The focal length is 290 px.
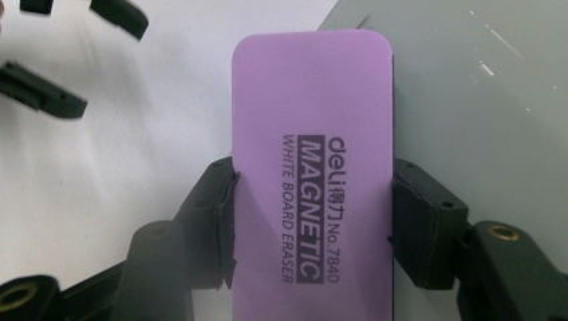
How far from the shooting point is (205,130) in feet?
0.852

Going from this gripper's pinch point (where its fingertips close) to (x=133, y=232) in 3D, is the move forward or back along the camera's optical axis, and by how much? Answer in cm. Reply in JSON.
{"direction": "forward", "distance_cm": 9.4}

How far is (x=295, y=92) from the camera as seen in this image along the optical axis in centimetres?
8.9

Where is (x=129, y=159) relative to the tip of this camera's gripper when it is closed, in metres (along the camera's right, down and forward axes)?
(-0.132, -0.007, 0.120)

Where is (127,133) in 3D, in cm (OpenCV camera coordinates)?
(-13.0, -2.3, 24.3)

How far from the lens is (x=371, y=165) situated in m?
0.087

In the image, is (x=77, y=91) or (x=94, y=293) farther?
(x=77, y=91)

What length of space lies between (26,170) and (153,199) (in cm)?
9.4

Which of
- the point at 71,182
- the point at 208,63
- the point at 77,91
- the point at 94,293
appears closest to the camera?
the point at 94,293

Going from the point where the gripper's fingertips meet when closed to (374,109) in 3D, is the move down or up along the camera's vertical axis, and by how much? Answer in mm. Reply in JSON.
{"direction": "up", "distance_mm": 22}

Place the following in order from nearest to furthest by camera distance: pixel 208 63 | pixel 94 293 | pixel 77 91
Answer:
pixel 94 293, pixel 77 91, pixel 208 63

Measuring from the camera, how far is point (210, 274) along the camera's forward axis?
7.4 cm

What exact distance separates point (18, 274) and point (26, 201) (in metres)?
0.050

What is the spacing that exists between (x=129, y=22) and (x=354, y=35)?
20.8 centimetres

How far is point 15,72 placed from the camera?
152 mm

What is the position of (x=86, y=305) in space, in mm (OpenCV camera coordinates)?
(-41, 31, 61)

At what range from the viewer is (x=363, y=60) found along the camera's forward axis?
86 mm

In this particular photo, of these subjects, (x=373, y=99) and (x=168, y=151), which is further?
(x=168, y=151)

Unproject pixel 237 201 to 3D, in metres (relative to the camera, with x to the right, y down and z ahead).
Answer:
(-0.014, 0.013, 0.091)

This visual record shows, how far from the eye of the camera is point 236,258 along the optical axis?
91mm

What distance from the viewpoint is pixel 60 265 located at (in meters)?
0.188

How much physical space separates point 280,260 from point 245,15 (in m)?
0.335

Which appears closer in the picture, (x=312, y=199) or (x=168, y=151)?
(x=312, y=199)

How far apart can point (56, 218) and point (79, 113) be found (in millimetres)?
82

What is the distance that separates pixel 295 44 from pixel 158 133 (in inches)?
7.67

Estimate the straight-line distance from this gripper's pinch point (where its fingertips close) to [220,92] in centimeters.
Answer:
19.9

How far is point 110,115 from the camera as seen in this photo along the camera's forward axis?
0.813ft
